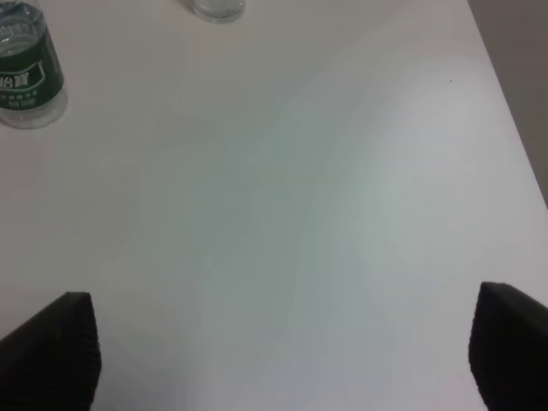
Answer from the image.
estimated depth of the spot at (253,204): 37.1cm
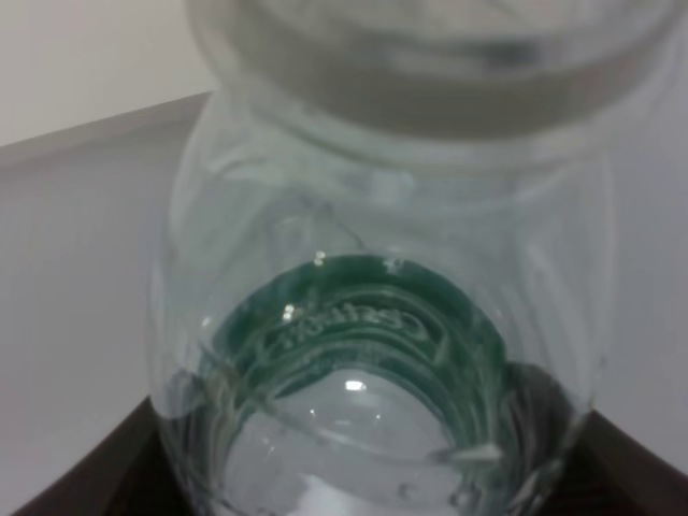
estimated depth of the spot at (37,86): 28.4cm
